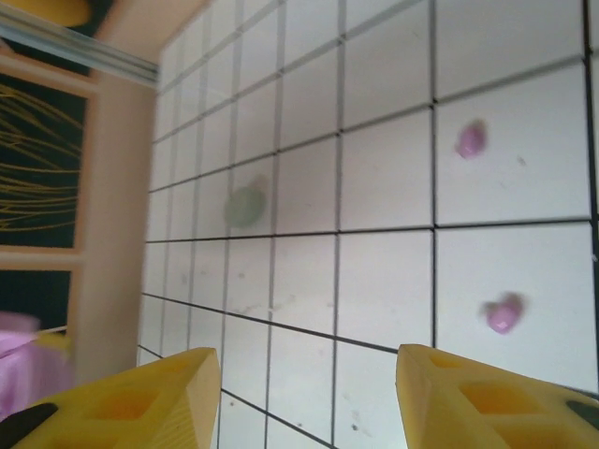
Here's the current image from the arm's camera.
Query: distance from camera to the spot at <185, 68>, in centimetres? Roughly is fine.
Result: 66
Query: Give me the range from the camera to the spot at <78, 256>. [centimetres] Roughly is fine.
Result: 72
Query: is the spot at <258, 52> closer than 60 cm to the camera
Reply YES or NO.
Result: YES.
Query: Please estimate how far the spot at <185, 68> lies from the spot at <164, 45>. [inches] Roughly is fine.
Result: 6
